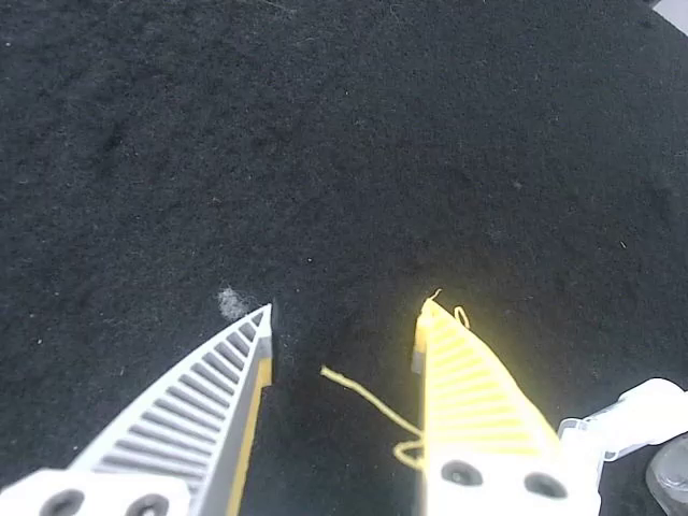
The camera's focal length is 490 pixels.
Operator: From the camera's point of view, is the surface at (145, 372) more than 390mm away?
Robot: No
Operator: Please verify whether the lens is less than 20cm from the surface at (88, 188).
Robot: Yes
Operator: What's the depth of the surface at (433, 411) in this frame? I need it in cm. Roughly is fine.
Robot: 10cm
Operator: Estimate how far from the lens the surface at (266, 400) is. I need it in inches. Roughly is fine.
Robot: 6in
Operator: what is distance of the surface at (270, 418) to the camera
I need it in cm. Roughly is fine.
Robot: 16cm
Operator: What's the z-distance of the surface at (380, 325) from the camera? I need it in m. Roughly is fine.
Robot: 0.19m
